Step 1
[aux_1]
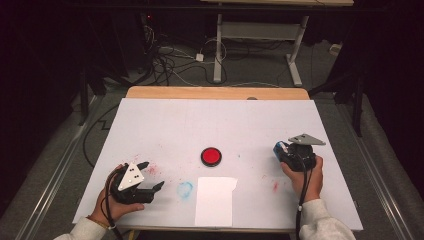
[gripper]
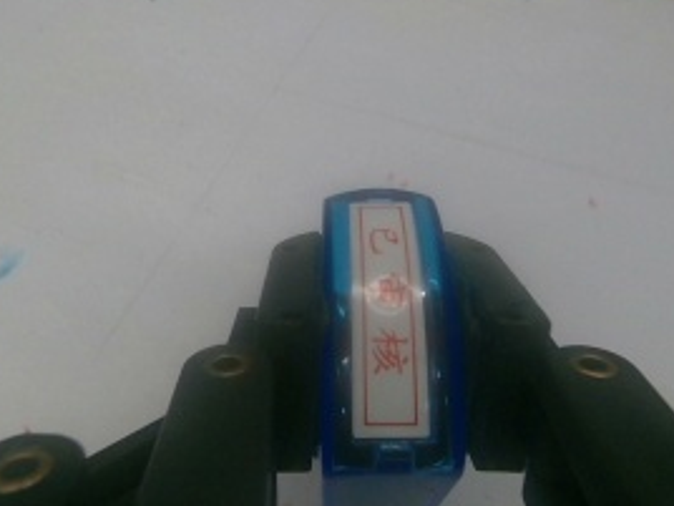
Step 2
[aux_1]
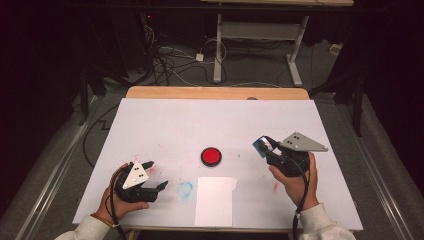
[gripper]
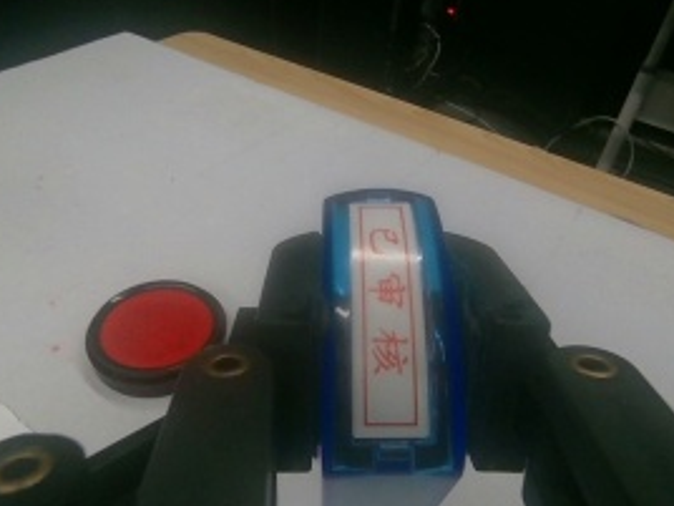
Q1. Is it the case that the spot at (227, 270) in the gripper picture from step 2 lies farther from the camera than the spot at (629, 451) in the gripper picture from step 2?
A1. yes

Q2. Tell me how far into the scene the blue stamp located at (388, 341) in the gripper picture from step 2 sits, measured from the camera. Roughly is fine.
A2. I'd estimate 9 cm.

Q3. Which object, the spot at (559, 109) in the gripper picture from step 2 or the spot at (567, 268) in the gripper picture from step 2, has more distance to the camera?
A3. Looks like the spot at (559, 109) in the gripper picture from step 2.

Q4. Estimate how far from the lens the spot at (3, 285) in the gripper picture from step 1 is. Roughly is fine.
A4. Close to 17 cm.

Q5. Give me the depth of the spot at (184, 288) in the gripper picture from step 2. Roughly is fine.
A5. Roughly 30 cm from the viewpoint.

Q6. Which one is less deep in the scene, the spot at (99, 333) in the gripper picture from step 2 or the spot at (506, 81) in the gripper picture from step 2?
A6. That's the spot at (99, 333) in the gripper picture from step 2.

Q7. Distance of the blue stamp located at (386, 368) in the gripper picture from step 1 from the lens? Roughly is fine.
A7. The blue stamp located at (386, 368) in the gripper picture from step 1 sits about 8 cm away.

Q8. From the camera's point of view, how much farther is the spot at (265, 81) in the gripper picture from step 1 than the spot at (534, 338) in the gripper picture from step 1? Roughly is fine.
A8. By about 16 cm.

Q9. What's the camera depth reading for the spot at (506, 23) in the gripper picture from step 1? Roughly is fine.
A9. Roughly 28 cm from the viewpoint.

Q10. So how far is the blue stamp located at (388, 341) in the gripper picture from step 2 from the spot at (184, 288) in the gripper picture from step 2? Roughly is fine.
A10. ~23 cm

